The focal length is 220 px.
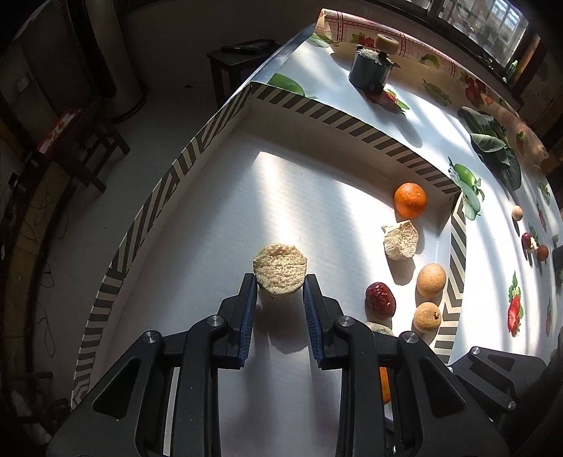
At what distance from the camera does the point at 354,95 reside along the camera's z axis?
0.240 meters

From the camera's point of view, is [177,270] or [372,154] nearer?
[177,270]

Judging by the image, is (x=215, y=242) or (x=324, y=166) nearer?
(x=215, y=242)

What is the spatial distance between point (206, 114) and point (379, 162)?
4.564 ft

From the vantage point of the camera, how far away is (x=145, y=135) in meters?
1.148

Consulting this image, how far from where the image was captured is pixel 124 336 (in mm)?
108

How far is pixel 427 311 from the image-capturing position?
0.124 metres

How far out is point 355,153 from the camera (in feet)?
0.577

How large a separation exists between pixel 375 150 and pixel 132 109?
1.821 metres

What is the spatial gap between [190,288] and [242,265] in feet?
0.124

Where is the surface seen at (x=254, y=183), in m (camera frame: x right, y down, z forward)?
(-0.018, -0.035, 0.161)

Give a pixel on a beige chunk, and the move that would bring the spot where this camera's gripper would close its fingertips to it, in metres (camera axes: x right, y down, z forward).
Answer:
(401,239), offset (0.092, -0.027, 0.012)

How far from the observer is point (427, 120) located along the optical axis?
24.1 centimetres

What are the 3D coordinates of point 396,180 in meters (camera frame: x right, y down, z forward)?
(0.110, -0.046, 0.179)

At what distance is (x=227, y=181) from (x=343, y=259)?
0.103 meters

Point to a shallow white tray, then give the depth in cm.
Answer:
[317,109], 15.9 cm

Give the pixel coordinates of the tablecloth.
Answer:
(493, 288)

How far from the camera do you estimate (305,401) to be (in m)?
0.112

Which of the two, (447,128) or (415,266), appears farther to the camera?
(447,128)

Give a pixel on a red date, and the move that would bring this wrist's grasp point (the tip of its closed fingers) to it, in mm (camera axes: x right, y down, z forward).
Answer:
(380, 299), offset (68, 11, -3)

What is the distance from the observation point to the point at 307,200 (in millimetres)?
162
